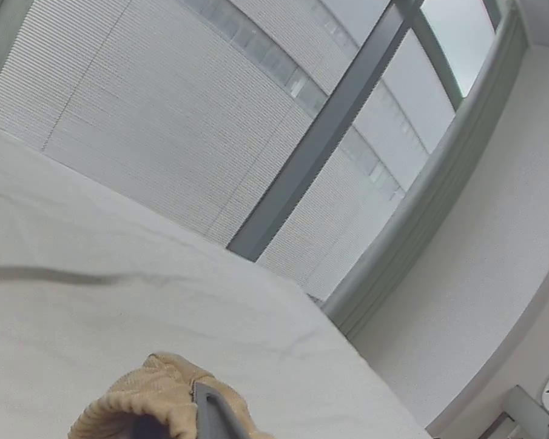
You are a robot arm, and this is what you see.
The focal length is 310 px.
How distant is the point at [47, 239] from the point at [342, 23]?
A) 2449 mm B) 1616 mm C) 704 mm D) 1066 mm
B
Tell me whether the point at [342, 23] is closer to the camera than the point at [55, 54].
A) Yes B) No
B
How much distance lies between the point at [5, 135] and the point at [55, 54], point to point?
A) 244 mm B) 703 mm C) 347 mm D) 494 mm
C
